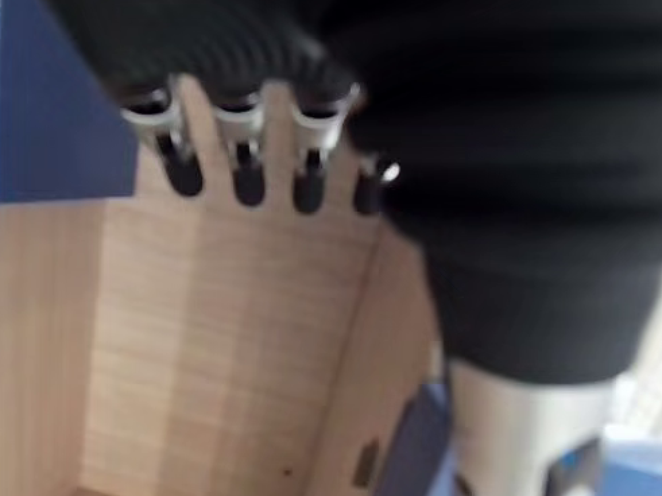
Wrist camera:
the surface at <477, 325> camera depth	60 millimetres
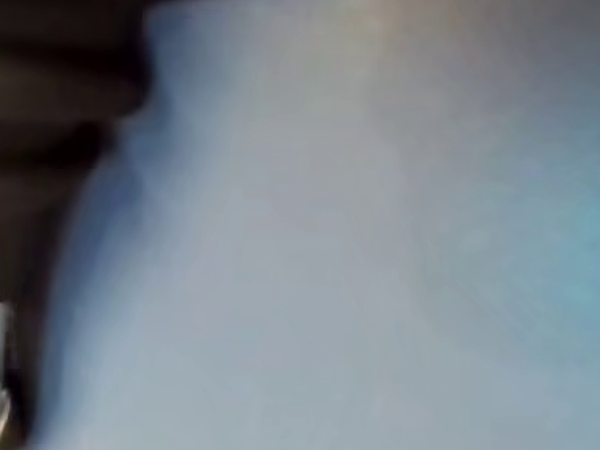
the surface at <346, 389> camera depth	110 millimetres
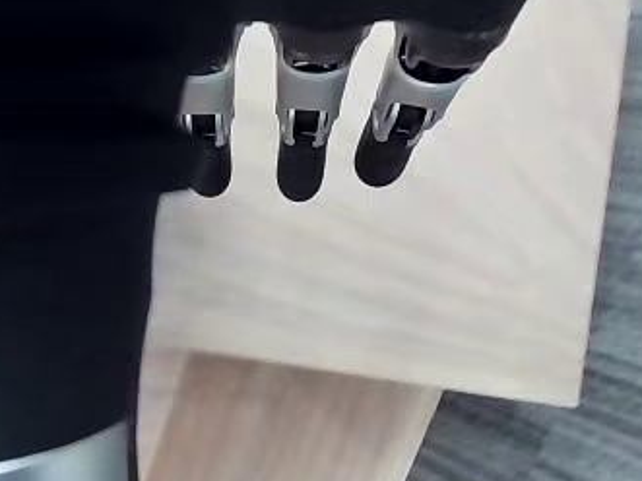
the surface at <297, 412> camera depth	711 millimetres
